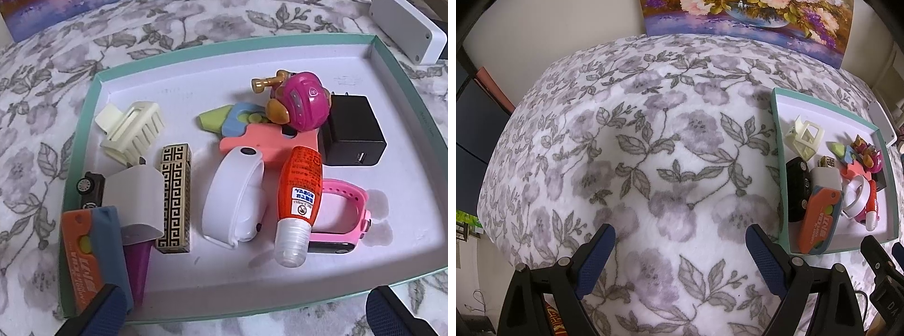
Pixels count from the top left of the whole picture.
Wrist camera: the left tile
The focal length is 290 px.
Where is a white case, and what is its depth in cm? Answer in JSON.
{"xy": [234, 195], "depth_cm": 16.0}
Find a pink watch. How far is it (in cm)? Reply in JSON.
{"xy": [342, 218], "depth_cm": 19.5}
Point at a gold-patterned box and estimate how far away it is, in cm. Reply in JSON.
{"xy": [176, 198], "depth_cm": 19.4}
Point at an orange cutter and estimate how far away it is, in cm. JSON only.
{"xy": [88, 261], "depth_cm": 14.4}
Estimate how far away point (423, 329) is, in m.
0.071
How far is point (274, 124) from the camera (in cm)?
20.7
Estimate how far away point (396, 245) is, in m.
0.184
